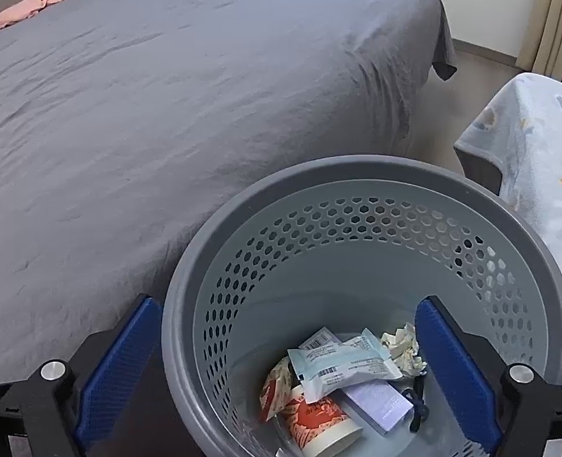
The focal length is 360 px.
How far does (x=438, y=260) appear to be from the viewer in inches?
12.35

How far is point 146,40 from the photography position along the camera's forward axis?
503mm

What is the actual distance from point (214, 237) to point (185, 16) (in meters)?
0.57

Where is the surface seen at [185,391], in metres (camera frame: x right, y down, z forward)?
(-0.050, 0.086, 0.169)

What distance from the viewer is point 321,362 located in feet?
1.21

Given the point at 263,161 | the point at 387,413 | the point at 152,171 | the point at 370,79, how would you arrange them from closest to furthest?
1. the point at 152,171
2. the point at 263,161
3. the point at 387,413
4. the point at 370,79

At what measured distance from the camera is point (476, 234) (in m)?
0.27

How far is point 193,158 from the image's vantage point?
0.29 meters

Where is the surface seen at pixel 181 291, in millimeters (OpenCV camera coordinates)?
(-61, 39, 211)

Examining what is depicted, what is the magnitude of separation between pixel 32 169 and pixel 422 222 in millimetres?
369

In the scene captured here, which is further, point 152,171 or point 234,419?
point 152,171

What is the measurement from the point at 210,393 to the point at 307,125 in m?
0.28

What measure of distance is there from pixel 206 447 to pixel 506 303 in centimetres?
24.0

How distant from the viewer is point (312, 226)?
0.32m

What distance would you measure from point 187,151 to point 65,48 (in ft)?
1.77

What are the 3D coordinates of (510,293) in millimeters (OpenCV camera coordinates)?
(179, 54, 236)

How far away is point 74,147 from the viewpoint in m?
0.30

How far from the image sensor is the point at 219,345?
0.26m

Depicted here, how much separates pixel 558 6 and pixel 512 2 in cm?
27.9

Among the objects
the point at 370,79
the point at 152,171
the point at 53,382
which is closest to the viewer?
the point at 53,382

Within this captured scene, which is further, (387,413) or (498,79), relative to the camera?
(498,79)

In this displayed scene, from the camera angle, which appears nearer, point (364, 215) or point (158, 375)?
point (158, 375)

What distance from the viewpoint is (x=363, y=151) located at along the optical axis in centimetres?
51.9
